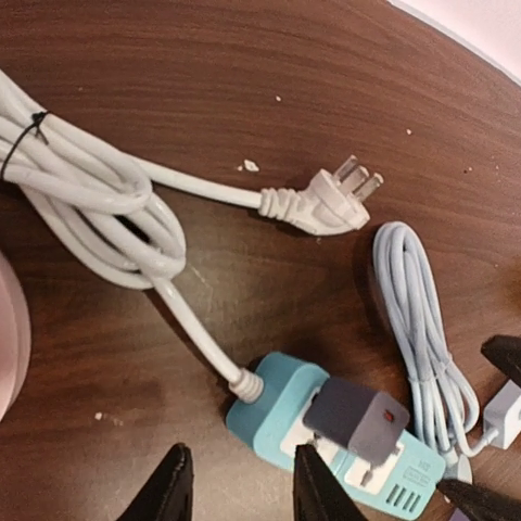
How far past the fingertips, in the pointing direction, is the strip? (Unit: cm)
Answer:
5.4 cm
The plug is how far from the camera? (Unit: cm)
Answer:
13.0 cm
Which way must you shift to be aligned with the plug: left or right?
Answer:
right
How far sideways must you move the gripper to be aligned with the strip? (Unit: cm)
Answer:
1.6 cm right
